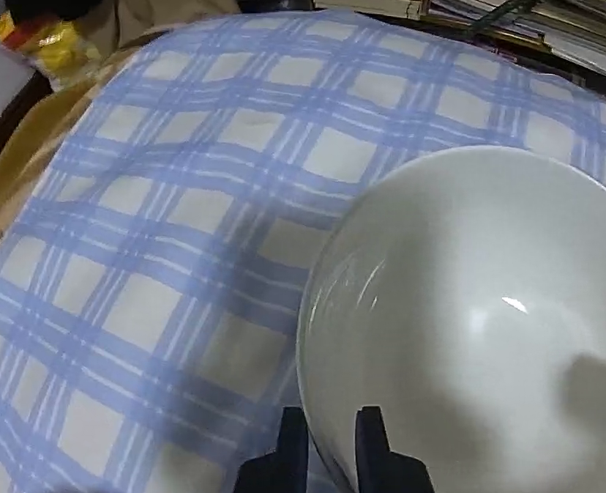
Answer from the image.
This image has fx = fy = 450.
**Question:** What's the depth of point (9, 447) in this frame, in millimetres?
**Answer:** 170 millimetres

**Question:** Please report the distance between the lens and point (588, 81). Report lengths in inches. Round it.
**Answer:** 30 inches

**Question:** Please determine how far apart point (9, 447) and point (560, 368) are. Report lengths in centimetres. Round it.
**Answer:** 25 centimetres

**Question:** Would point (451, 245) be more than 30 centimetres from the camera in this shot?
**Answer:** no

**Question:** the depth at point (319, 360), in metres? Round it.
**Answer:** 0.13 metres

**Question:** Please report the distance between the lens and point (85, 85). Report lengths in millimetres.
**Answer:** 326 millimetres

